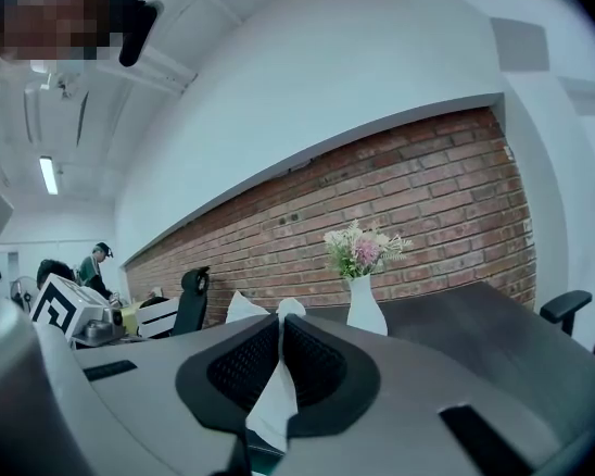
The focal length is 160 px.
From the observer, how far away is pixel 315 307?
0.75 metres

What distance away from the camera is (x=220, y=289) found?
3.393 feet

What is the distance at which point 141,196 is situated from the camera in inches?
56.80

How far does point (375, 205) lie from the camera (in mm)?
628

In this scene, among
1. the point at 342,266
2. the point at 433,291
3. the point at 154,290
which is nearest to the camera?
the point at 342,266

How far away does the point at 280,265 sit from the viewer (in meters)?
0.82

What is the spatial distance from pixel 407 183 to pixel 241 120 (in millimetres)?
863

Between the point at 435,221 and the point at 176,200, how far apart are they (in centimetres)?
155.0

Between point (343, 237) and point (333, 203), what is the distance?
1.251ft

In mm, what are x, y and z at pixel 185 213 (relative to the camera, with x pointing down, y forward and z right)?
(-169, 986, -780)

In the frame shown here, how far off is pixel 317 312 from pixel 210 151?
1.07 meters

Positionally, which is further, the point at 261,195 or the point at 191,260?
the point at 191,260

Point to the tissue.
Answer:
[274, 401]

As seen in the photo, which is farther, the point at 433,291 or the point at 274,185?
the point at 274,185

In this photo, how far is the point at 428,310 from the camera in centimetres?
43.5

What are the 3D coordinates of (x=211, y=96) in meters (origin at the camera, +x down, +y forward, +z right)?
(-1.024, 0.857, -0.604)

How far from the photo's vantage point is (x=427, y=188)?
0.54m

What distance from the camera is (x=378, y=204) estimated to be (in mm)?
623
